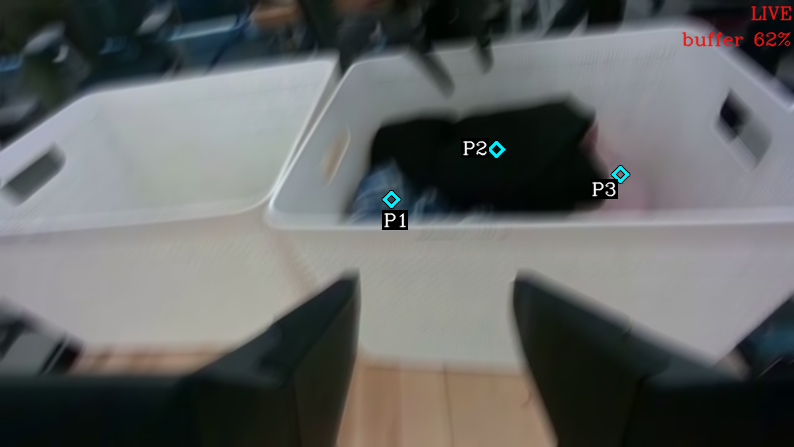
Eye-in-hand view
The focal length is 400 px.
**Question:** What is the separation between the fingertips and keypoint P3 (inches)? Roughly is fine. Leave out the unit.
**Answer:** 17

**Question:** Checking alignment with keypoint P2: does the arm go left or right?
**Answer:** right

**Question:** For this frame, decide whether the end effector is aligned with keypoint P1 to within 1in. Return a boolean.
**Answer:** false

